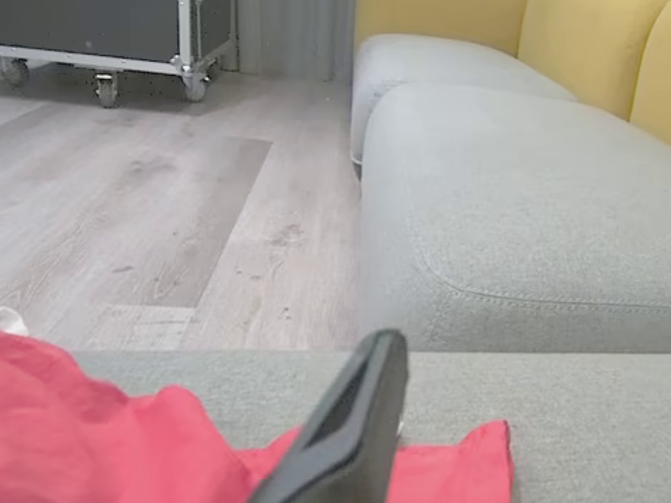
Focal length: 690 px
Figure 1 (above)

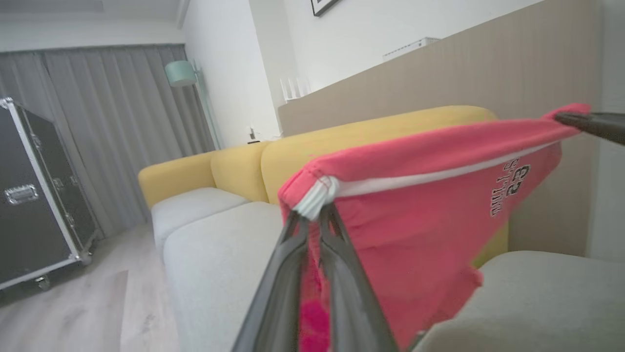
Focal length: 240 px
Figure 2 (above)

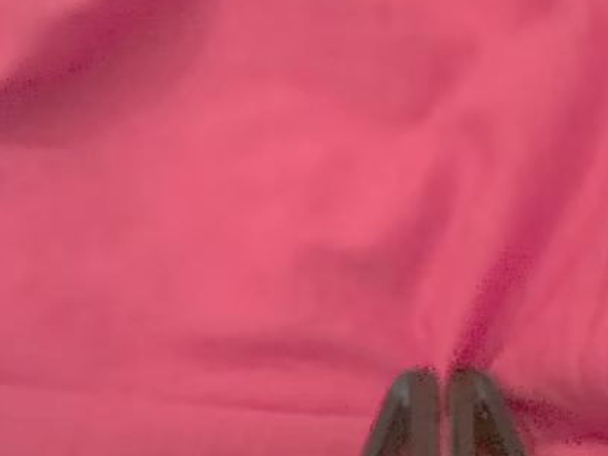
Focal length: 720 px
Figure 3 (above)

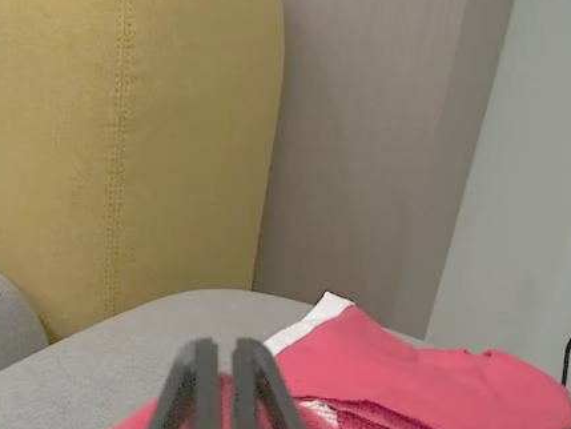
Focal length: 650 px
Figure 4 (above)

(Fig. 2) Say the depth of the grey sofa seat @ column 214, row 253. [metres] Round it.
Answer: 0.8 meters
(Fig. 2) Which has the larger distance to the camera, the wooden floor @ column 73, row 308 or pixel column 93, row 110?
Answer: pixel column 93, row 110
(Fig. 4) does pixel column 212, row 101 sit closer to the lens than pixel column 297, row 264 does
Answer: yes
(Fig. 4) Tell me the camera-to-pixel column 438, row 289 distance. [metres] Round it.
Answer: 1.1 meters
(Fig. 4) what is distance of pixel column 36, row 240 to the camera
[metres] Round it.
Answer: 0.6 meters
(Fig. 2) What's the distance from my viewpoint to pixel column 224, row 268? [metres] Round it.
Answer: 0.7 meters
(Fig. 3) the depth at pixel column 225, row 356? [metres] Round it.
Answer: 0.1 meters
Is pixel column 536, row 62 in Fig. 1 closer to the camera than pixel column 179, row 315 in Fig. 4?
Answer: no
